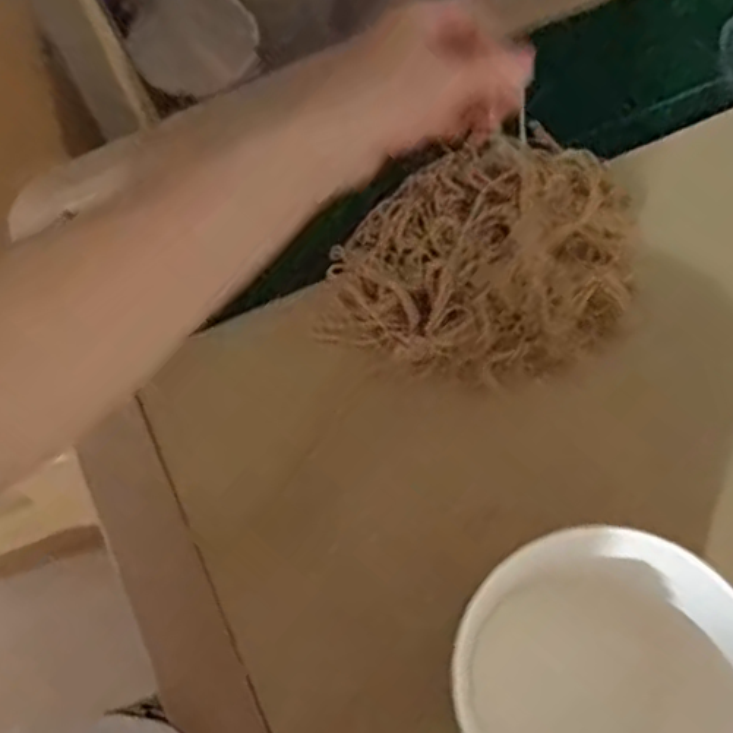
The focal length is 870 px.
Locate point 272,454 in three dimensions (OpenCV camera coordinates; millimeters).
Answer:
(-68, 64, 627)

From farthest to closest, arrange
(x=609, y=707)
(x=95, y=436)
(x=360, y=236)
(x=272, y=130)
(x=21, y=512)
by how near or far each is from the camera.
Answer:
(x=21, y=512) > (x=360, y=236) > (x=95, y=436) > (x=609, y=707) > (x=272, y=130)

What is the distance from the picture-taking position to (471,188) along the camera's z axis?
0.638 meters

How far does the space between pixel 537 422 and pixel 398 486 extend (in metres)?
0.112

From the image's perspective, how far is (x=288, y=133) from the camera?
402 millimetres

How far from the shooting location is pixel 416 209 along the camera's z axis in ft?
2.150

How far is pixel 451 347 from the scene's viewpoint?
0.629 meters

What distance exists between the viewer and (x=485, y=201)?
630mm

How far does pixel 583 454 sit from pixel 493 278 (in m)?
0.142

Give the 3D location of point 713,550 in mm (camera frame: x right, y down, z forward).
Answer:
(241, 129, 592)

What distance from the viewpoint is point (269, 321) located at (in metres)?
0.645

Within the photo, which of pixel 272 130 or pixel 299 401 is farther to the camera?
pixel 299 401

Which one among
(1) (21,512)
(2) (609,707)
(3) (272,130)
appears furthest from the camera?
(1) (21,512)

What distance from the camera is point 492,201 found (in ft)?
2.060

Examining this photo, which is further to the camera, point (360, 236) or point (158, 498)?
point (360, 236)

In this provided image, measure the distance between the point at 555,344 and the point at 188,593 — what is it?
1.028 ft

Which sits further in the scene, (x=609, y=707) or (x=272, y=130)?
(x=609, y=707)

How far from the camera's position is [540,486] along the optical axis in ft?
2.065

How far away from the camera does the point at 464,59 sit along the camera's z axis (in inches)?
16.46

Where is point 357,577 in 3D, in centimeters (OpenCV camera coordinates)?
(-0.7, 15.5, 62.8)

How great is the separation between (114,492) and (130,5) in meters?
0.734

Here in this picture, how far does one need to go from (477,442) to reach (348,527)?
11.3 cm
